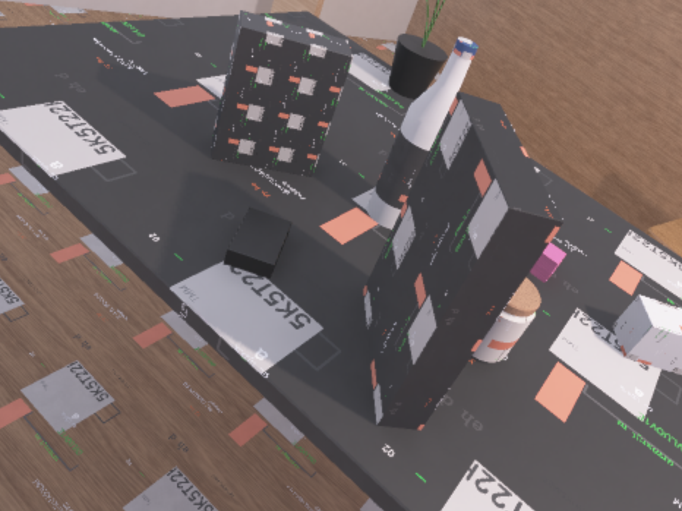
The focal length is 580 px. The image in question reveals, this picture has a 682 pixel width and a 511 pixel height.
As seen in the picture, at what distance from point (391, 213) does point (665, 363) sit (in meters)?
0.47

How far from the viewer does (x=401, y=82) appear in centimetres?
127.5

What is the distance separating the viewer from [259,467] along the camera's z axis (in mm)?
1452

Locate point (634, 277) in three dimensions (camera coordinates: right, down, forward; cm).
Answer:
(54.2, 4.1, 102.8)

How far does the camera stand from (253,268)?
735mm

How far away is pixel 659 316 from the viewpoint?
820 mm

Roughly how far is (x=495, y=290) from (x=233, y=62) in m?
0.50

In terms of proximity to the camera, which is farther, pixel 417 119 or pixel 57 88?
pixel 57 88

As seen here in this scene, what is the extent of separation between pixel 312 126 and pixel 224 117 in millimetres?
127

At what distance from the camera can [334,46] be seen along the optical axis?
2.656 feet

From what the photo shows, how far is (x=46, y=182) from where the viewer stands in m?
0.78

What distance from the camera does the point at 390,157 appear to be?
85.3 centimetres

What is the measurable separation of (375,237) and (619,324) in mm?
406

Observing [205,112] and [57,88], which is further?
[205,112]

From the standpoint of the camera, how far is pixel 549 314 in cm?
86.7

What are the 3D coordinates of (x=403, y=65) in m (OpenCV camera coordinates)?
(0.137, -0.420, 1.248)
